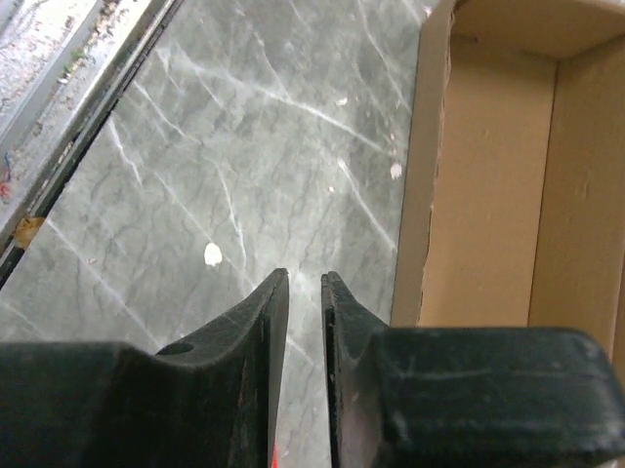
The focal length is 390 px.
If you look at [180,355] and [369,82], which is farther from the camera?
[369,82]

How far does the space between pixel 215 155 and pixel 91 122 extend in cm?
5.7

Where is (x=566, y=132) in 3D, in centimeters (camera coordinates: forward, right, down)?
(21.6, 14.1, -5.7)

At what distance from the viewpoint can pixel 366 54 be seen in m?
0.201

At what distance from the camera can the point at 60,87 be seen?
17.0 centimetres

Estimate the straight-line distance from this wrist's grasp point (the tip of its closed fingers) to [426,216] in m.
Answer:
0.063

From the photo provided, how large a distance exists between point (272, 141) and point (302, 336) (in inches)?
4.06

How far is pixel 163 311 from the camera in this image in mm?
188

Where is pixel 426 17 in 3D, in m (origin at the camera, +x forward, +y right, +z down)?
(0.207, 0.058, -0.117)

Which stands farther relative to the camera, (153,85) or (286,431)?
(286,431)

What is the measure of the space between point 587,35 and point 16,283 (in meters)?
0.300

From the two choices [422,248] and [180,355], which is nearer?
[180,355]

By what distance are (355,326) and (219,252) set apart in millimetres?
120

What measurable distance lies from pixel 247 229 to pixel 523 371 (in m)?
0.172

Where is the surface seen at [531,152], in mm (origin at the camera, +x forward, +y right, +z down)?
(229, 127, -47)

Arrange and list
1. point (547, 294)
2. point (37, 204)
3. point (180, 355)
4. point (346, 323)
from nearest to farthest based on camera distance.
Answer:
point (180, 355) < point (346, 323) < point (37, 204) < point (547, 294)

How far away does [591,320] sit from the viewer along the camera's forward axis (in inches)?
7.67

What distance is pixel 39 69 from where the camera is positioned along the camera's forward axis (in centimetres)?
16.7

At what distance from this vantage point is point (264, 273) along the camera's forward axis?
19.8cm

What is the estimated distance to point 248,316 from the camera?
0.317 feet

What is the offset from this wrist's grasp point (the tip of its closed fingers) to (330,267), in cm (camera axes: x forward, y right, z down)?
(5.6, 0.9, 0.3)

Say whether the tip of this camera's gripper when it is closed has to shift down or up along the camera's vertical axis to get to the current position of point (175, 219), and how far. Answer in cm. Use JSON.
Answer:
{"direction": "up", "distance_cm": 2.2}

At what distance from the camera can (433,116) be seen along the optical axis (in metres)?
0.179

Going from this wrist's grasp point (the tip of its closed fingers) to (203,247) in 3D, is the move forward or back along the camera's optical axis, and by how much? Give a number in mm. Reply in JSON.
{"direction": "forward", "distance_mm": 41}

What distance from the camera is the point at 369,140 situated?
0.205 meters

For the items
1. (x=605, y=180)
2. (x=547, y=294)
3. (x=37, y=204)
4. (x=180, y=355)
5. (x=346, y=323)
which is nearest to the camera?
(x=180, y=355)
